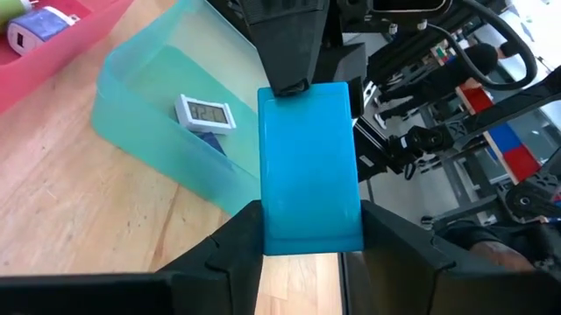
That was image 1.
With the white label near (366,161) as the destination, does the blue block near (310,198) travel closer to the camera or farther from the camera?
farther
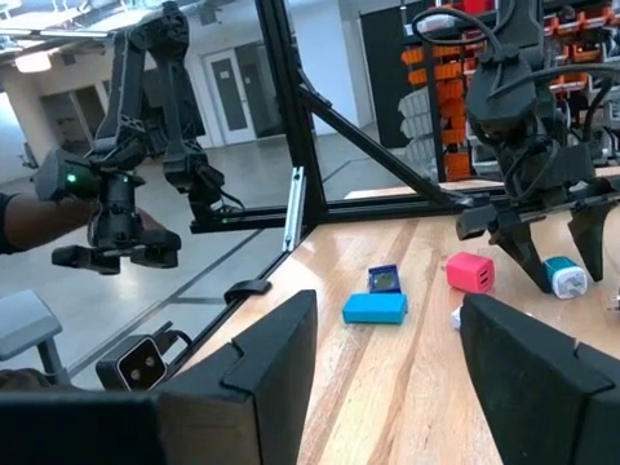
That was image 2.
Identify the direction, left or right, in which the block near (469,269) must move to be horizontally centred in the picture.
left
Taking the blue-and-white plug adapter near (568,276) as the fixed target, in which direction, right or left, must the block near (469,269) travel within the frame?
right
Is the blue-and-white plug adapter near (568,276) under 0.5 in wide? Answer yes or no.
no
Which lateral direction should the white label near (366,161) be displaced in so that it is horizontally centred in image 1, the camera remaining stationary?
left
